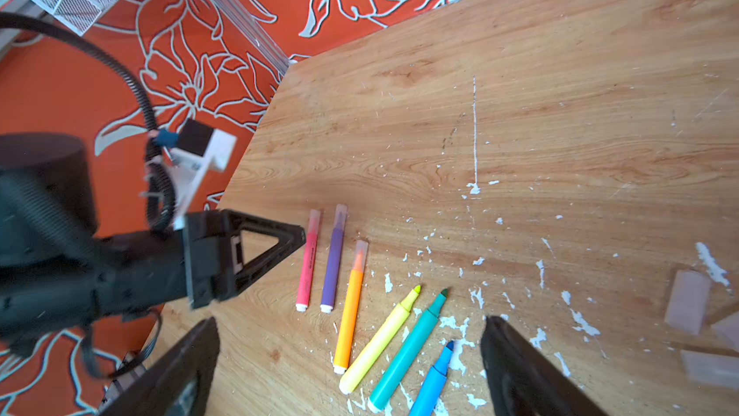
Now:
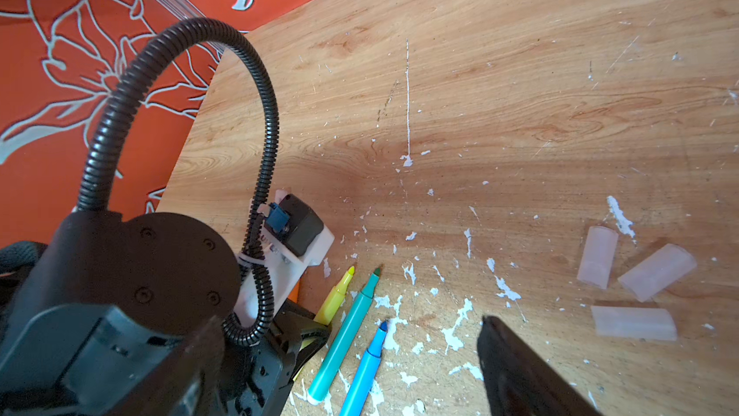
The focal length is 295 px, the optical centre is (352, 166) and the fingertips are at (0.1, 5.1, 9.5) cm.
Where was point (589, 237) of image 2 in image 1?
[677, 281]
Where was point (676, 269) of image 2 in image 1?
out of view
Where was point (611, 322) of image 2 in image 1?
[705, 369]
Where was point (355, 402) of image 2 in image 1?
out of view
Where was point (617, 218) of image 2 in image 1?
[708, 266]
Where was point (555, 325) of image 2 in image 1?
[640, 366]
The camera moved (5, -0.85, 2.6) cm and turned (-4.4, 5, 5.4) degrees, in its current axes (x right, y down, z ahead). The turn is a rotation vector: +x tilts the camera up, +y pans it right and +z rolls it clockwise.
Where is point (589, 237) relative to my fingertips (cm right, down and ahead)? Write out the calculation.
In image 1: (677, 281)
Lens distortion: small
Corrected for the turn = (677, 281) rotated by (4.4, -5, -5.4) degrees = (626, 221)
Shift in x = 626 − 589 = 37 px
Pixels from centre = 626 − 352 = 274 px
Depth = (focal length × move right − pixels from centre × move ahead) / shift = (295 × 5 − 274 × 2.6) / 37 = (1475 − 712.4) / 37 = 762.6 / 37 = 20.6 cm
Right of the camera ≈ 16.6 cm
Down from the camera ≈ 4.7 cm
From the fingertips = (right, down, depth) − fingertips = (16.6, 4.7, 20.6) − (0.1, 5.1, 9.5) = (16.5, -0.4, 11.1) cm
If I closed now, would that point be between the fingertips? no
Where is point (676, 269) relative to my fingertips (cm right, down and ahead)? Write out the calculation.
In image 1: out of view, so can't triangulate
Depth by eye ≈ 17.6 cm
Right of the camera ≈ 19.4 cm
Down from the camera ≈ 5.8 cm
From the fingertips = (right, down, depth) − fingertips = (19.4, 5.8, 17.6) − (0.1, 5.1, 9.5) = (19.3, 0.7, 8.1) cm
If I closed now, would that point be between the fingertips? no
